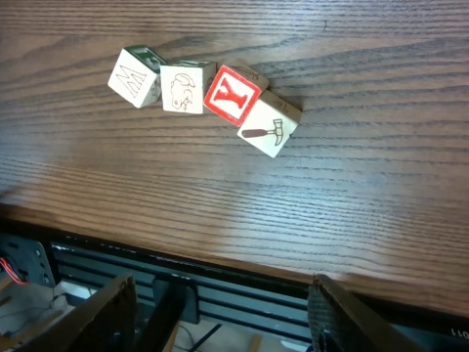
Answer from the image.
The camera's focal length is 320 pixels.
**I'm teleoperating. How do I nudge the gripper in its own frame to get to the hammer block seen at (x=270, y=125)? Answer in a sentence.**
To touch the hammer block seen at (x=270, y=125), the robot must shift its gripper 0.031 metres right, 0.015 metres up and 0.127 metres forward.

